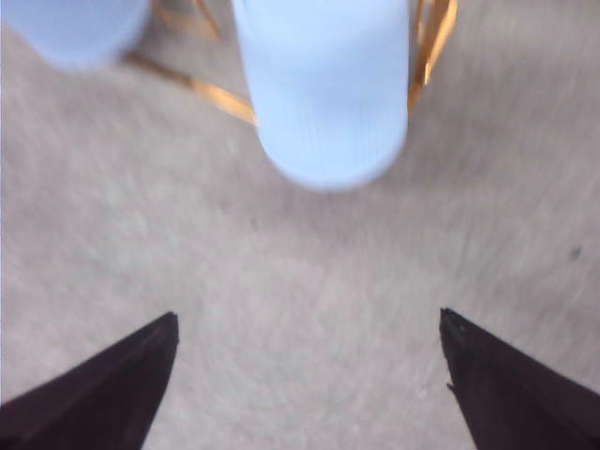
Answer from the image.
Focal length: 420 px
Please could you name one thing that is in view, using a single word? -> Gripper
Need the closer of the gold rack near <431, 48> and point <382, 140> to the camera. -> Point <382, 140>
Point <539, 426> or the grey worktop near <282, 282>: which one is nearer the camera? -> Point <539, 426>
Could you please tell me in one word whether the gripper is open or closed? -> Open
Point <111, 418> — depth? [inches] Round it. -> 3 inches
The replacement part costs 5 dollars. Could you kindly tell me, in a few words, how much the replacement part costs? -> 5 dollars
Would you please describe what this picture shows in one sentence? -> Two dark gripper fingers reach over a speckled grey surface towards pale blue, rounded objects held among gold-coloured wires.
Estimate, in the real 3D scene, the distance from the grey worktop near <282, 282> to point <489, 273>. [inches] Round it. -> 5 inches
